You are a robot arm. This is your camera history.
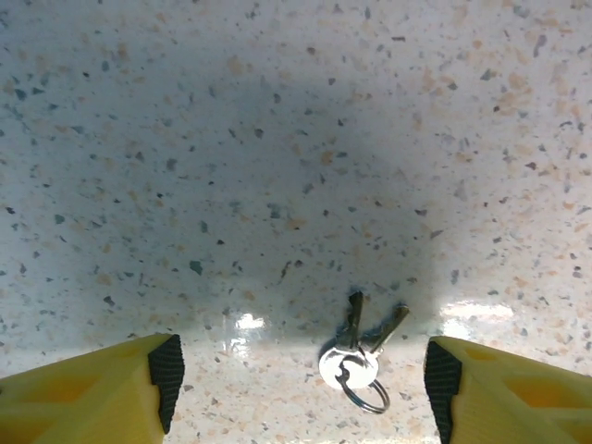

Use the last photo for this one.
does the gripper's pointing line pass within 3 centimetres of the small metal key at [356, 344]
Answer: yes
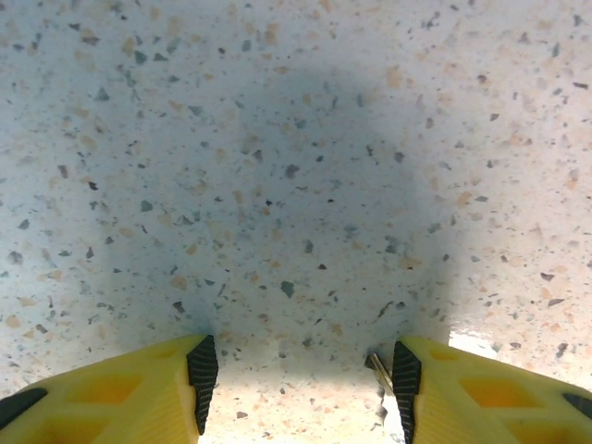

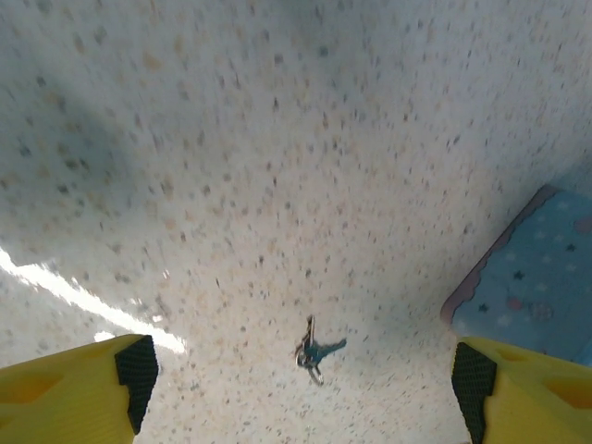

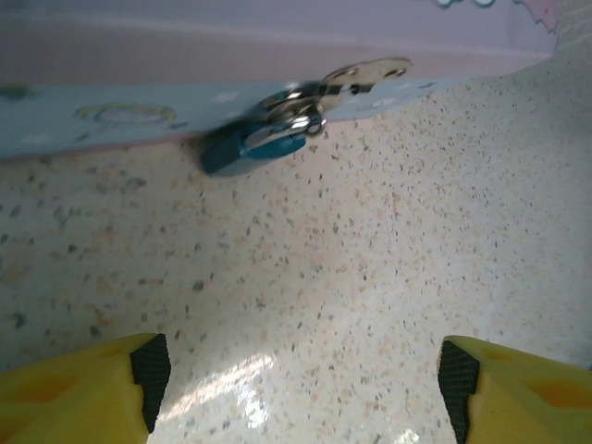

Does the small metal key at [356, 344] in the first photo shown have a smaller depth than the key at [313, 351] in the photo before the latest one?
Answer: yes
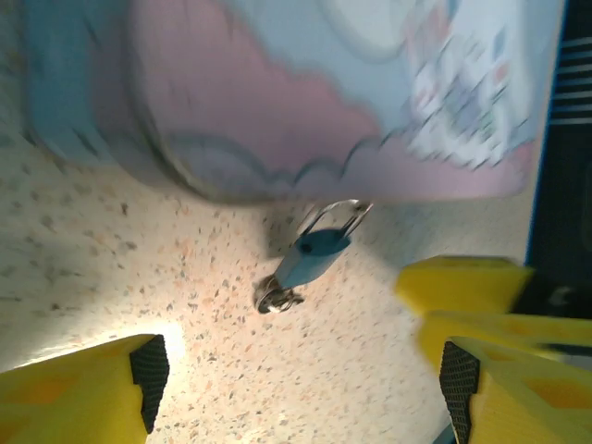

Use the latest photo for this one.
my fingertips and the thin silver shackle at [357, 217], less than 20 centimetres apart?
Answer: yes
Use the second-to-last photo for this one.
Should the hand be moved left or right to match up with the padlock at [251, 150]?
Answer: left
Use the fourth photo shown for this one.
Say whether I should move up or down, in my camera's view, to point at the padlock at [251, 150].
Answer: up
